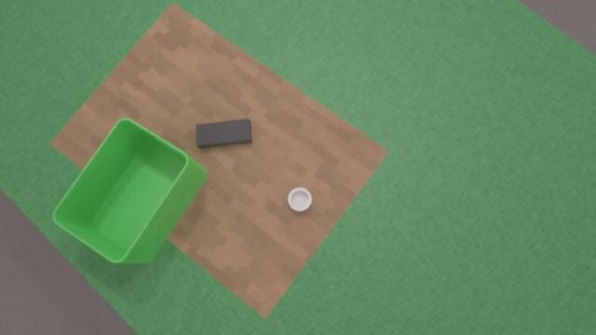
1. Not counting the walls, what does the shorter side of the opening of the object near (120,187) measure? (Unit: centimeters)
14.0
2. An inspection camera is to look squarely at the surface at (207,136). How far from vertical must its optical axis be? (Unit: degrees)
0
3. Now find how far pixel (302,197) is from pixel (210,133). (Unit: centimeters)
20.9
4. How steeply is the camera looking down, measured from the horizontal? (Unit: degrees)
77
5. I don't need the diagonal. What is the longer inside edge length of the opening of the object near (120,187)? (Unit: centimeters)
20.0
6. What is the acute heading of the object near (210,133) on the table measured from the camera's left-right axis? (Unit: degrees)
6
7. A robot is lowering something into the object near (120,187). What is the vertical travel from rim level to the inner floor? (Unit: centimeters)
11.5
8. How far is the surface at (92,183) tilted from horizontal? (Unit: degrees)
90
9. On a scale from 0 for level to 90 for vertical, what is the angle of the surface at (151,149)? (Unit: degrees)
0
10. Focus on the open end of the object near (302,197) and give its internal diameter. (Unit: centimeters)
3.4
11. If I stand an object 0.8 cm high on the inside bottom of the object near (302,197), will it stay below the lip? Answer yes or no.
Yes.
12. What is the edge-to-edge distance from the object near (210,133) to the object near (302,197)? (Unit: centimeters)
12.3
